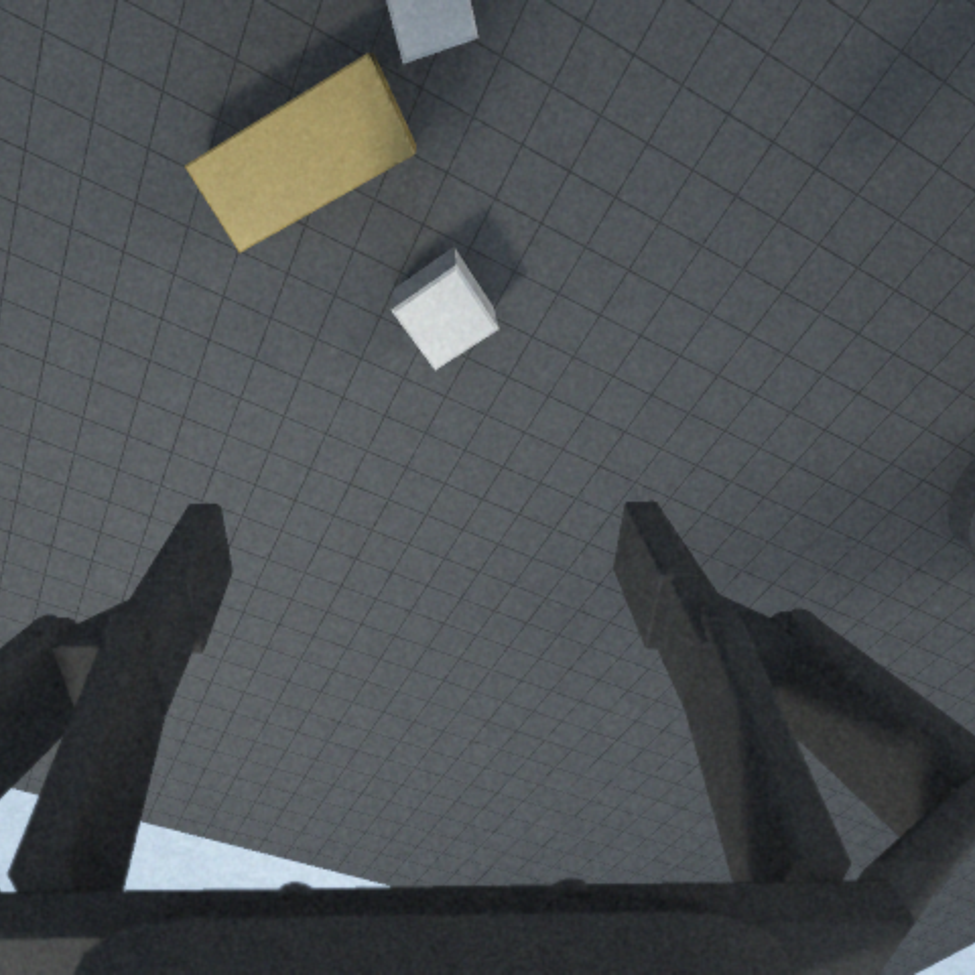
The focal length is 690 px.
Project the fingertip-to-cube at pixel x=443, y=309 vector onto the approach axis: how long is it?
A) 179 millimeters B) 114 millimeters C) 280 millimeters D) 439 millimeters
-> B
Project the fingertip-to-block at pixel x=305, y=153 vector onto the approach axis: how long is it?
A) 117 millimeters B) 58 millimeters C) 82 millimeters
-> A
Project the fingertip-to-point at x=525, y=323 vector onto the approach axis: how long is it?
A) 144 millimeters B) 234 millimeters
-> A
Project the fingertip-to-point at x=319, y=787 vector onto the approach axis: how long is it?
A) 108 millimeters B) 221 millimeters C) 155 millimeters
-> C
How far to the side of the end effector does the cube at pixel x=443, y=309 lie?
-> right 9 millimeters
